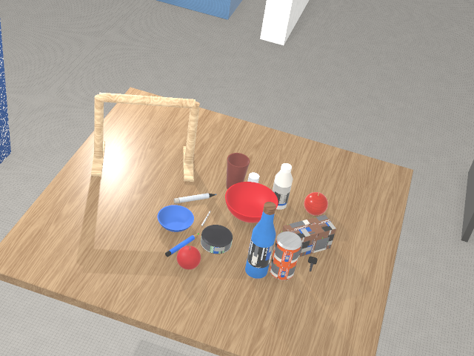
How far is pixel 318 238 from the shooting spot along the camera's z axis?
200.2 cm

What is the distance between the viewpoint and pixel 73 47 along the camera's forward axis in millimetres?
4322

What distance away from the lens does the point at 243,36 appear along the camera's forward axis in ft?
15.39

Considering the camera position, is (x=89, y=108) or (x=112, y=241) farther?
(x=89, y=108)

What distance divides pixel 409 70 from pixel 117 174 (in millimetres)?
2930

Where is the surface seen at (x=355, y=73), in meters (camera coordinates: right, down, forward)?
(0.729, -0.643, 4.526)

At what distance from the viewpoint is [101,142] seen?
2172 millimetres

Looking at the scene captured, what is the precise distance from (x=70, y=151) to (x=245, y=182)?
1674mm

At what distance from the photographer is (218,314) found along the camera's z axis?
1.82 metres

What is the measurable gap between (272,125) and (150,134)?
1701 millimetres

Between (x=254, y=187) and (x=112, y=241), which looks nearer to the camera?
(x=112, y=241)

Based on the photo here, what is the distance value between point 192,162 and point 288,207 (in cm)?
32.7

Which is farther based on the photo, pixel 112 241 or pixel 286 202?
pixel 286 202

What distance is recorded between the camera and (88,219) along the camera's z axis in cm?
202.2

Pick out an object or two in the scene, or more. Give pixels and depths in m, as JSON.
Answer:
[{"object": "marker", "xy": [181, 245], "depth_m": 1.975}, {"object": "bottle", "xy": [283, 185], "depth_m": 2.098}]

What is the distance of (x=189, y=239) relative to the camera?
6.548ft

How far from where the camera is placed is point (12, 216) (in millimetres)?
3204

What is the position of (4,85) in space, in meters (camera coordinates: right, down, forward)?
(-1.029, -0.409, 3.272)
